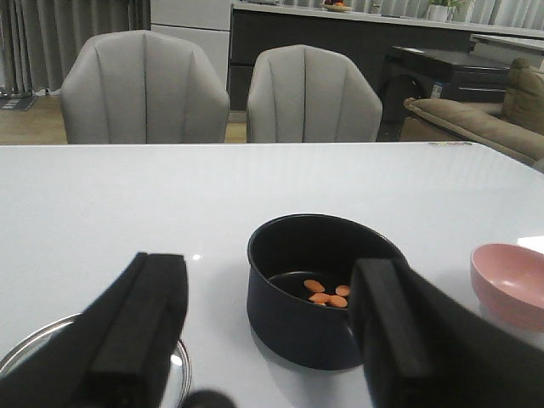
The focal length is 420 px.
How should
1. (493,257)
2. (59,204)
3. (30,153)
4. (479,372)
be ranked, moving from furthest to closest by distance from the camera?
(30,153) → (59,204) → (493,257) → (479,372)

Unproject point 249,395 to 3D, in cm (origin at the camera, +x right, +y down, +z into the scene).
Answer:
(-2.1, 18.8, 37.6)

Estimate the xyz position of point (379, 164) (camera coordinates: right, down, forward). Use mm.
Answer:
(239, -46, 933)

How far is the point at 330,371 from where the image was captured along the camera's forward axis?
404mm

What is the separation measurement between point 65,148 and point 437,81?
173.1 cm

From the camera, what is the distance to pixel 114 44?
48.51 inches

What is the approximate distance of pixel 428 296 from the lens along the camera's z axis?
0.296 ft

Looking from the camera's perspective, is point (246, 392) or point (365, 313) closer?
point (365, 313)

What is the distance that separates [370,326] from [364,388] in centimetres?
33.8

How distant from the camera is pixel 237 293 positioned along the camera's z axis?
0.494 m

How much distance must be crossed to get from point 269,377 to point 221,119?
0.980 metres

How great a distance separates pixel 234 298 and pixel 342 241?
5.73 inches

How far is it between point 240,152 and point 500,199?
536 mm

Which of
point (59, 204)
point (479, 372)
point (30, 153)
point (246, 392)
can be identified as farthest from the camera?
point (30, 153)

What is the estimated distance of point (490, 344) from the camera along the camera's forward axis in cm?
7.4

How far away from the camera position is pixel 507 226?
0.729 m

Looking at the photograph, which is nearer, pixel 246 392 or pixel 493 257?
pixel 246 392

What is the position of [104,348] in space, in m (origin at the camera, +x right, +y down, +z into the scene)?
(-0.031, 0.030, 0.076)

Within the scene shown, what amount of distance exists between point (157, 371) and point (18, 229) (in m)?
0.584

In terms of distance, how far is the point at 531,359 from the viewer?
0.231 ft

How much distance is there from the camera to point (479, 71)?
76.92 inches

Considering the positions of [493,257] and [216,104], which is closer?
[493,257]

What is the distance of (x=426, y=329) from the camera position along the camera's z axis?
8.6 cm
